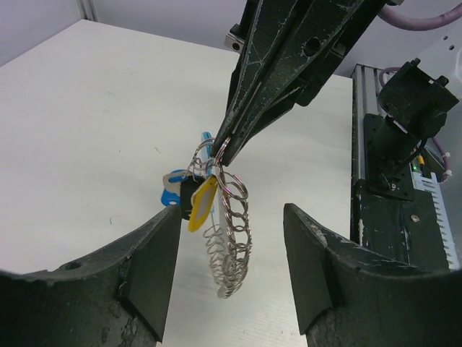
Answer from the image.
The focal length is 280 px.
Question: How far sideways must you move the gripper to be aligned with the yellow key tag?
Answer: My estimate is 0.018 m left.

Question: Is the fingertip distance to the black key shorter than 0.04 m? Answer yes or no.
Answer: no

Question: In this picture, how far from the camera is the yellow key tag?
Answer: Approximately 0.180 m.

